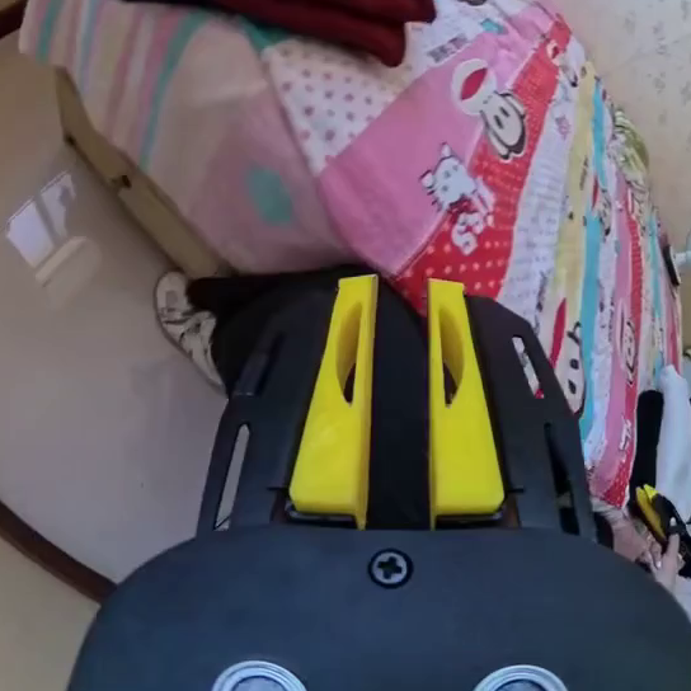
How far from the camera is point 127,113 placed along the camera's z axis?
0.32m

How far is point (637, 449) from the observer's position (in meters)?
0.66

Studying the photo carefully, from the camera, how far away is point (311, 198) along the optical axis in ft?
0.94

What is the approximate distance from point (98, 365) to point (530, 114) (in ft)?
3.09

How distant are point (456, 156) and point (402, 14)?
0.16 m

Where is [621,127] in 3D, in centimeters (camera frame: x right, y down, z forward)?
(113.5, -88.4, 100.8)

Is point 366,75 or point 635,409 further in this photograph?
point 635,409

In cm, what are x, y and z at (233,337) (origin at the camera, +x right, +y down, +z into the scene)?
(-12.1, -0.7, 38.2)

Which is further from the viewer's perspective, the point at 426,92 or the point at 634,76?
the point at 634,76

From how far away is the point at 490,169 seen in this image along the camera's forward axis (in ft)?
1.27

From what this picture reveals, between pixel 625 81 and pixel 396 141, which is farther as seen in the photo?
pixel 625 81

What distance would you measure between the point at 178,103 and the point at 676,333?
6.147 feet

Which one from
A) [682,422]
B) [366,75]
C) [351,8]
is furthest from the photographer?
[682,422]

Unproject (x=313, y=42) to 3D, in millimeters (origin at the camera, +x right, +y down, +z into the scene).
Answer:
(-41, -266, 248)

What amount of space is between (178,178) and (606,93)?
1.73 m

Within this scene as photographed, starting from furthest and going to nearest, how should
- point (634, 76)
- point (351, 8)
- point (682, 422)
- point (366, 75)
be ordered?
point (634, 76), point (682, 422), point (366, 75), point (351, 8)

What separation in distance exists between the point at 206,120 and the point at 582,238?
2.189 feet

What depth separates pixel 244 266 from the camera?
419mm

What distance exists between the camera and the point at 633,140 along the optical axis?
98.6cm

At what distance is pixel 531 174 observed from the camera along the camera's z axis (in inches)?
18.32

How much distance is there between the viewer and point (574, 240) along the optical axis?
0.54m

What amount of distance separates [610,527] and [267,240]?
869mm

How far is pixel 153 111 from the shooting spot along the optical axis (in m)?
0.30
